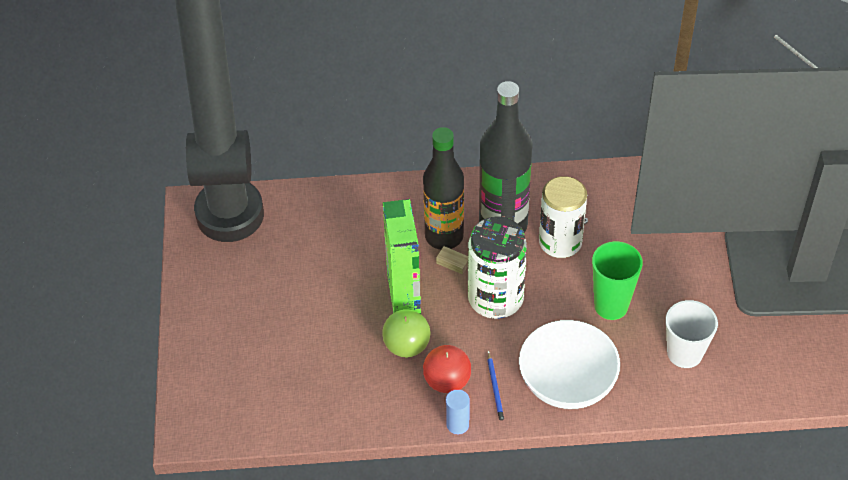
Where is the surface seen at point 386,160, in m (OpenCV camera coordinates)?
(-0.081, -0.173, 3.262)

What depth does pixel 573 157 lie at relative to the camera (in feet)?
10.688

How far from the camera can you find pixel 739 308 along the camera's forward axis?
2.215m

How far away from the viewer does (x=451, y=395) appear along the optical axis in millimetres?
2061

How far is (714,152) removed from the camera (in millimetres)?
2037

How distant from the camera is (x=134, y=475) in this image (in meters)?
2.807

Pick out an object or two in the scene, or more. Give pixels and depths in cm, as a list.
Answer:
- block [452,260]: 226.5 cm

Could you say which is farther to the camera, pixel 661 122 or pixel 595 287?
pixel 595 287

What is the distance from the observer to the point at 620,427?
6.896 feet

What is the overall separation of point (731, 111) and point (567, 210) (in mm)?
316

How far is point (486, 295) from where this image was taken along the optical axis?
2.169 meters

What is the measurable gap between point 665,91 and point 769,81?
13.2cm

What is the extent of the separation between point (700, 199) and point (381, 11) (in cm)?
158.1

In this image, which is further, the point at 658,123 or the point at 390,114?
the point at 390,114

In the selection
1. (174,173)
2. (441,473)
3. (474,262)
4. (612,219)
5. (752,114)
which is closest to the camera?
(752,114)

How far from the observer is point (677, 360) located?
214.7 centimetres

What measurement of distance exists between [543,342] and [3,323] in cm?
133.2

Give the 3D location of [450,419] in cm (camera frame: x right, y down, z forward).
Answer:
(3.7, 24.8, 207.5)
